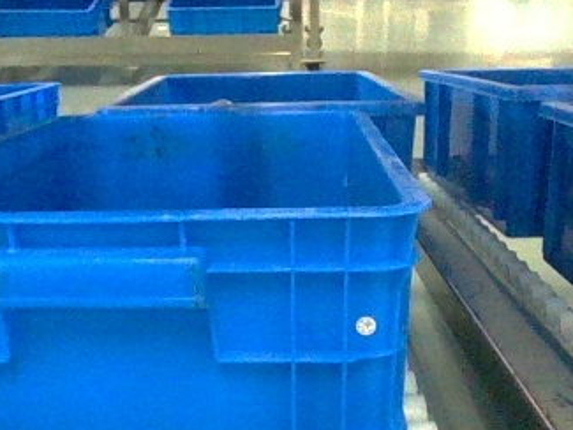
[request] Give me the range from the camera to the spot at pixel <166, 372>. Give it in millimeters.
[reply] About 356 mm.
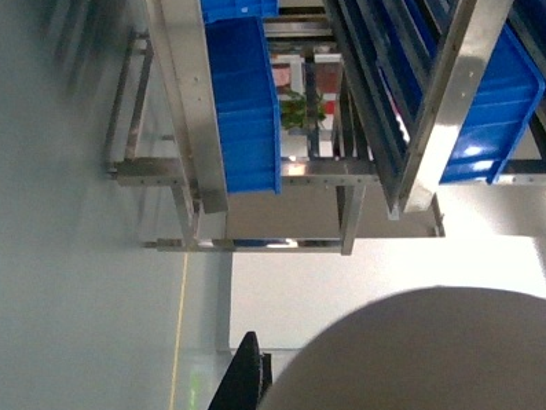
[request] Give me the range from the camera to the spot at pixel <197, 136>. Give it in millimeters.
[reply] About 1269 mm.
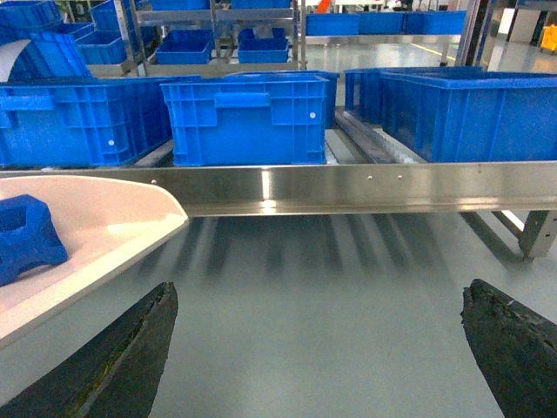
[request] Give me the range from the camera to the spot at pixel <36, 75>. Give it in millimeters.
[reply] About 1130 mm.
